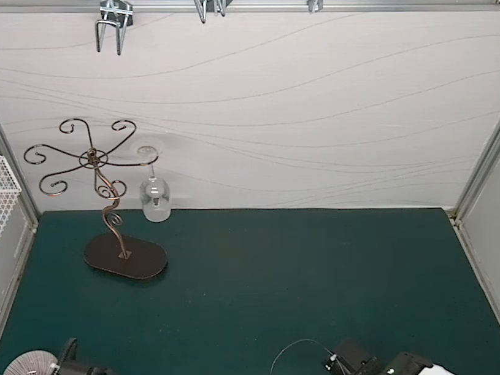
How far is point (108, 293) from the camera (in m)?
1.110
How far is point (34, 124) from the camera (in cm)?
105.1
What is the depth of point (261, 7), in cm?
80.3
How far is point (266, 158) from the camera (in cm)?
119.6
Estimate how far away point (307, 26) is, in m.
0.879
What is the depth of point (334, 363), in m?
0.702
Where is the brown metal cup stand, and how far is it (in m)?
(115, 254), 1.116 m
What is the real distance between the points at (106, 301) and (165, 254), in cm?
18.3
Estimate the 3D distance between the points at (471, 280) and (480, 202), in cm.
23.6
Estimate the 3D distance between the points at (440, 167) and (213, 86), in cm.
62.8
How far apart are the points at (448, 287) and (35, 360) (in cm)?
95.9
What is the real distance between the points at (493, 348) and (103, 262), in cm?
92.7
